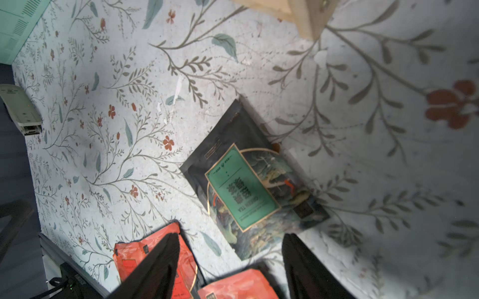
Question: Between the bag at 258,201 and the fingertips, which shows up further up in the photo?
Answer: the bag at 258,201

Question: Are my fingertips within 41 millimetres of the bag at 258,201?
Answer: yes

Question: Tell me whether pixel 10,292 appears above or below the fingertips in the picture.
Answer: below

